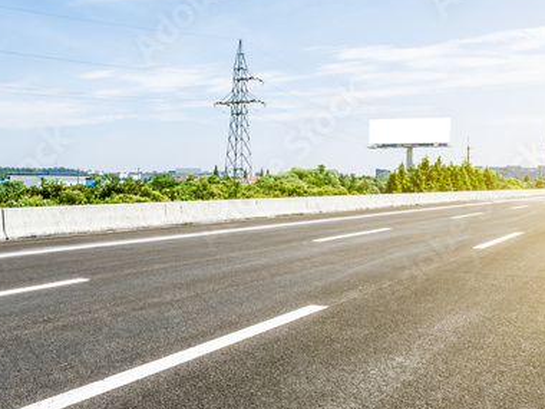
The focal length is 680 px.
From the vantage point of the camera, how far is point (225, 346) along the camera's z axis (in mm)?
5510

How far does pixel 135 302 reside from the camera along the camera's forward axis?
724 centimetres

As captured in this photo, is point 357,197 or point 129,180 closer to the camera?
point 357,197

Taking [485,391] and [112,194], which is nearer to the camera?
[485,391]

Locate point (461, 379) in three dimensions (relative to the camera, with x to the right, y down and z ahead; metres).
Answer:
(1.23, 1.20, 5.08)

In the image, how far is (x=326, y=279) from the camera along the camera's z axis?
9567mm

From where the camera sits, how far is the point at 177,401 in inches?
162

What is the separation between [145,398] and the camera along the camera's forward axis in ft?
13.5

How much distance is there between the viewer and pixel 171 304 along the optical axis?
7.18 m

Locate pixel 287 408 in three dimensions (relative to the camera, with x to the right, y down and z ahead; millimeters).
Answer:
(64, 1202, 4139)

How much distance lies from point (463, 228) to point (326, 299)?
1336 centimetres

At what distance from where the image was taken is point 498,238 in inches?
671

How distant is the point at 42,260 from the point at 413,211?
25.3 metres

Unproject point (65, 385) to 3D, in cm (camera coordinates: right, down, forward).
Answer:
(-133, 117, 423)

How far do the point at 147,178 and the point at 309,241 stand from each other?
4504cm

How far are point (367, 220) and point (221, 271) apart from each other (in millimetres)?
16109

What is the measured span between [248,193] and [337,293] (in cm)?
4435

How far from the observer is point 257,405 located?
13.6ft

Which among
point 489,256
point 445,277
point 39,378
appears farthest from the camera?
point 489,256

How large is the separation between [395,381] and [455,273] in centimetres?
595

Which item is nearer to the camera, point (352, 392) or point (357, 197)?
point (352, 392)

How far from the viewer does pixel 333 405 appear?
14.0 feet

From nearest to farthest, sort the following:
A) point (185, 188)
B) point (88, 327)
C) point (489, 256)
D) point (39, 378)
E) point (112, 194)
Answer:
point (39, 378)
point (88, 327)
point (489, 256)
point (112, 194)
point (185, 188)
